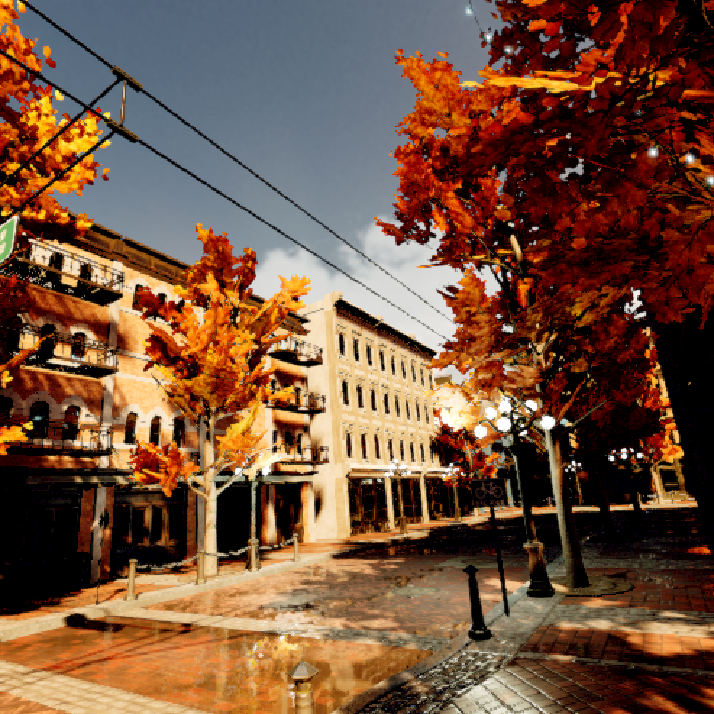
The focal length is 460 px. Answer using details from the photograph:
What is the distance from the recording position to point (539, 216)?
2.60 metres

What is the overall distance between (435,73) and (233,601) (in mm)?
11703

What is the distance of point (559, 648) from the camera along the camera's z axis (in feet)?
18.1

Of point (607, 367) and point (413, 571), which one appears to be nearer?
point (607, 367)

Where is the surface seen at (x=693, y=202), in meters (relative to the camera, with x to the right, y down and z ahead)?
(2.77, -1.28, 3.92)

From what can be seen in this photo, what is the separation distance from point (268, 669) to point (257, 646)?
43.6 inches

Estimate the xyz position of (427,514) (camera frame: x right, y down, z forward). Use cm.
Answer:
(494, 1109, 3235)

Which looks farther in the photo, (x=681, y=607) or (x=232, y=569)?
(x=232, y=569)

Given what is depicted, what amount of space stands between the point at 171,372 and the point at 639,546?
47.9 ft

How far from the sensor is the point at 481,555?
580 inches

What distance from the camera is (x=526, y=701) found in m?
4.20

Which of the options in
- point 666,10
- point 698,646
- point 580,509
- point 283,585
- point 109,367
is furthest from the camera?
point 580,509

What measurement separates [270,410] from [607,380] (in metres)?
16.1

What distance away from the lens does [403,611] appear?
27.0ft

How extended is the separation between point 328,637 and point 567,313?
657 centimetres

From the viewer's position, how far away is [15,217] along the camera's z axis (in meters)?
4.71

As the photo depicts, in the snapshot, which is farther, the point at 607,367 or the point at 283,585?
the point at 283,585

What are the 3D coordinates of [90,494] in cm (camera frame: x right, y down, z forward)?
(-848, 439, 1448)

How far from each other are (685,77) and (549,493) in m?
56.0

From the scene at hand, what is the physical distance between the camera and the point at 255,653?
6400 mm

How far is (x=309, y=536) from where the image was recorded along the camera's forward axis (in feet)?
75.1

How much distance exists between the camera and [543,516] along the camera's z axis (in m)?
31.5

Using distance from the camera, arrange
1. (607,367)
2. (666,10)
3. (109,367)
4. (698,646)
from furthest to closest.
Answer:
(109,367) > (607,367) > (698,646) > (666,10)
